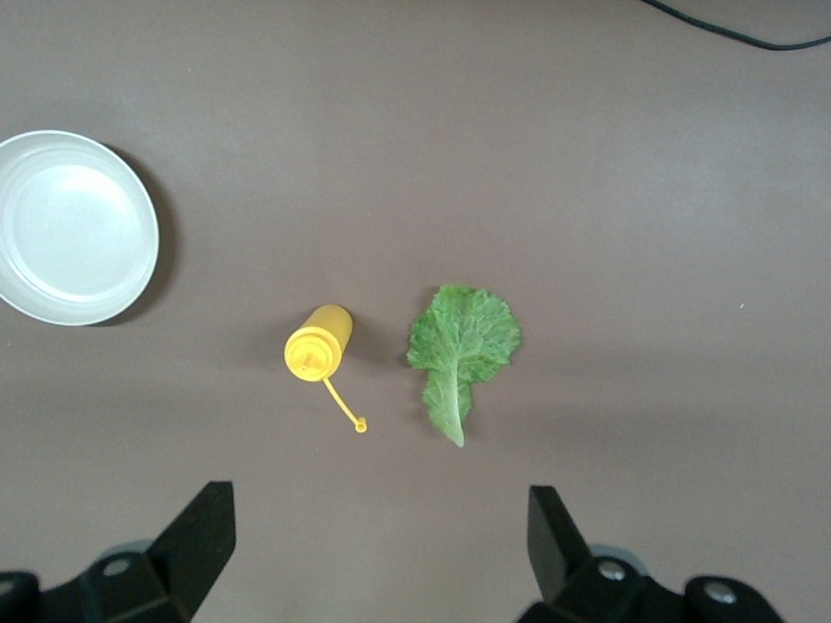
If this photo were rotated a full 360 degrees, would the yellow squeeze bottle located at (x=316, y=347) end up to the right or left of the green lettuce leaf?
A. left
B. right
Answer: A
In this photo, which edge of the green lettuce leaf faces toward the yellow squeeze bottle located at (x=316, y=347): left or right?
A. right
B. left
Answer: B
